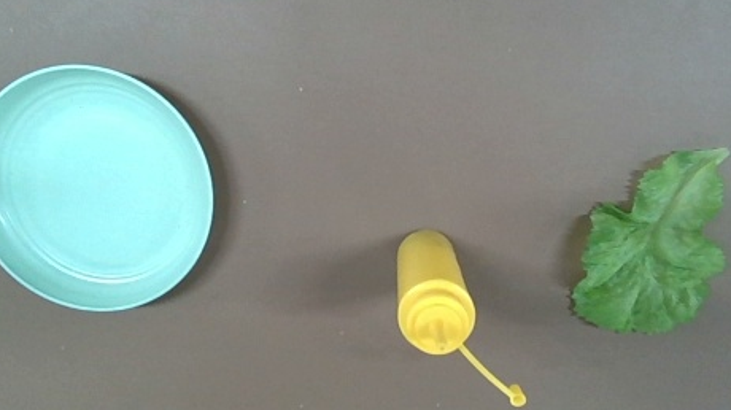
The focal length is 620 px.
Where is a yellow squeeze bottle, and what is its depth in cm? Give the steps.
Position in the image: (436, 304)
Opposite edges: (415, 344), (474, 316)
Size in the image = √((474 - 415)² + (344 - 316)²) = 65 px
Actual size ≈ 3.9 cm
Depth = focal length · actual size / size in the image = 620 · 3.9 / 65 = 37.2 cm
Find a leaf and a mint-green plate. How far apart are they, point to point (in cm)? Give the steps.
Leaf: at (650, 263), depth ≈ 50.0 cm
Mint-green plate: at (89, 175), depth ≈ 50.0 cm
Offset in the image plane ≈ 46.4 cm
Depth offset = 50.0 - 50.0 = 0.0 cm
Distance = √(offset in the image plane² + depth offset²) = √(46.4² + 0.0²) = 46.4 cm
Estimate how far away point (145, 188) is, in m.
0.50
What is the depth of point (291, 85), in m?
0.48
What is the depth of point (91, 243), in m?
0.51
